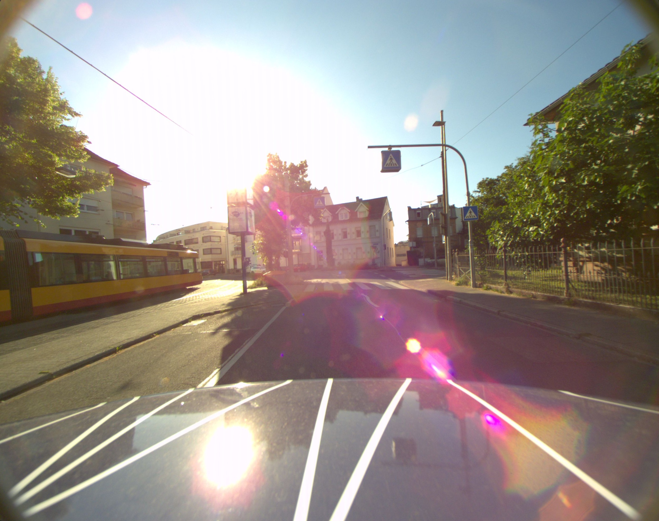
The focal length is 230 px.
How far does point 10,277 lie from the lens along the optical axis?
753cm

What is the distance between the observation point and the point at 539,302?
259 inches

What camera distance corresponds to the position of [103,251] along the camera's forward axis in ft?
35.4

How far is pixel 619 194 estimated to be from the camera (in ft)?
15.2

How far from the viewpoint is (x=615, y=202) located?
4909mm

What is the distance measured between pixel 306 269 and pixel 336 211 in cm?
1320

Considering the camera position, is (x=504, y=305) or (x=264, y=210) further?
(x=264, y=210)

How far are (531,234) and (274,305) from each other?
8809 millimetres

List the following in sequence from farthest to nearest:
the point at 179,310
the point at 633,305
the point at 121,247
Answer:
the point at 121,247
the point at 179,310
the point at 633,305

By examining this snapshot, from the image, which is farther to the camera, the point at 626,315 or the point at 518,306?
the point at 518,306

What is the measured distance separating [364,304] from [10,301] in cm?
1171

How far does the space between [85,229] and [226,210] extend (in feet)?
74.4

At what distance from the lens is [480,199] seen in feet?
90.2

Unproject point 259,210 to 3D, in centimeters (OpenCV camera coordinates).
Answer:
(-593, -438, 1912)

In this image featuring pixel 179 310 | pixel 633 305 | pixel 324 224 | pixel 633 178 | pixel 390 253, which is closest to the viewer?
pixel 633 178

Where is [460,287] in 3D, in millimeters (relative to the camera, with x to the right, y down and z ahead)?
(6002, 1110, 10721)

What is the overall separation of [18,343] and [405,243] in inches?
2759

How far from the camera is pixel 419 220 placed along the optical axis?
133 feet

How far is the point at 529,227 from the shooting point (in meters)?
7.87

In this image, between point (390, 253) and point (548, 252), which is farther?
point (390, 253)

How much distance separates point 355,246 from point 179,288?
2951cm

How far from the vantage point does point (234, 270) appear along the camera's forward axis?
52.9m

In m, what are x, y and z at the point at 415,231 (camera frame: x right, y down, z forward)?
(14.94, -5.63, 41.00)
